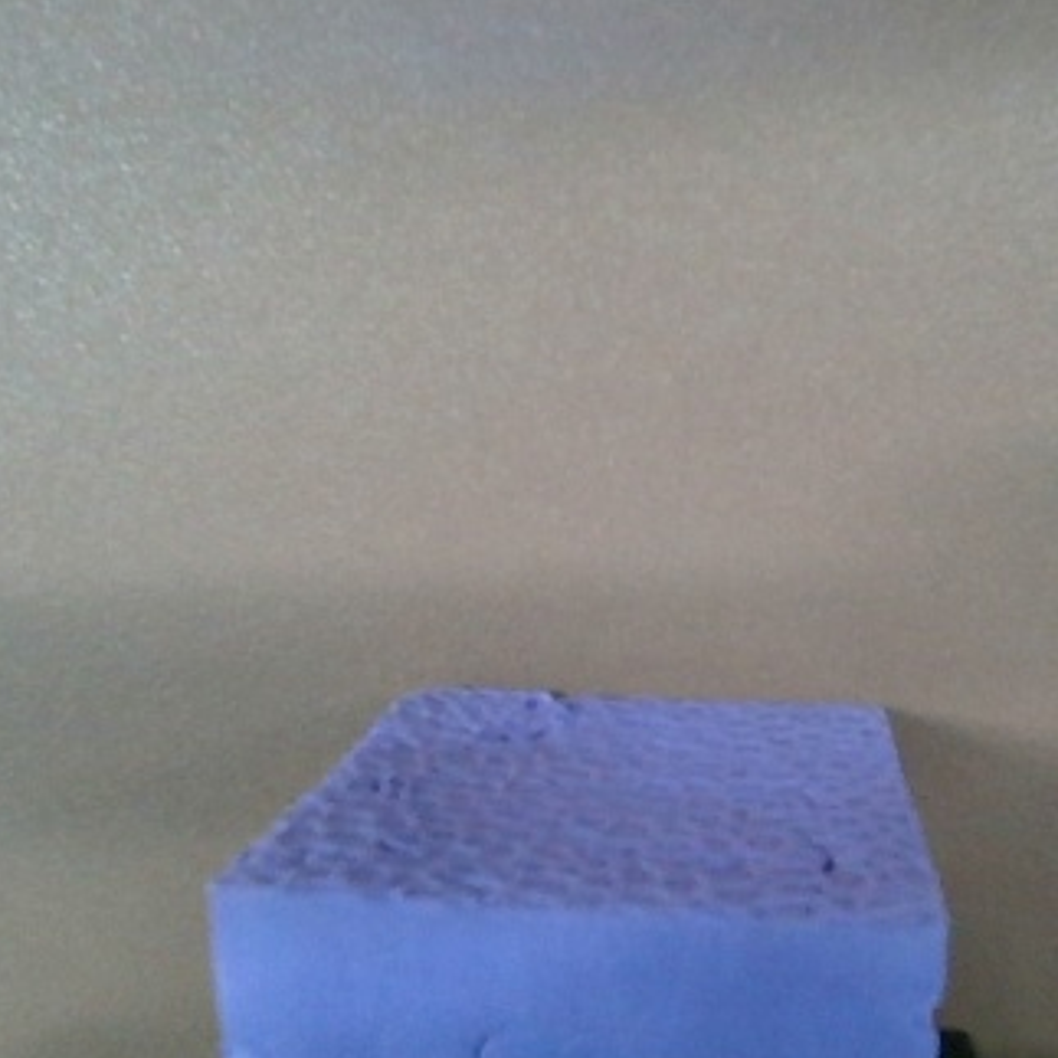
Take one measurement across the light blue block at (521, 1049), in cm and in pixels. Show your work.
Physical size ≈ 5.9 cm
Endpoints: (227, 1049), (935, 1049)
Size in pixels = 935 - 227 = 708 px
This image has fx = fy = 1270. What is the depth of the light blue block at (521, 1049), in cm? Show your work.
Depth = focal length × physical size / size in pixels = 1270 × 5.9 / 708 = 10.6 cm
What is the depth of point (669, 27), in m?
0.14
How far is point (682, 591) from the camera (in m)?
0.15
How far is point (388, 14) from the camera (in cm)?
13.8
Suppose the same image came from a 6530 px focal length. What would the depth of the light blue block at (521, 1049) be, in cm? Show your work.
Depth = focal length × physical size / size in pixels = 6530 × 5.9 / 708 = 54.4 cm
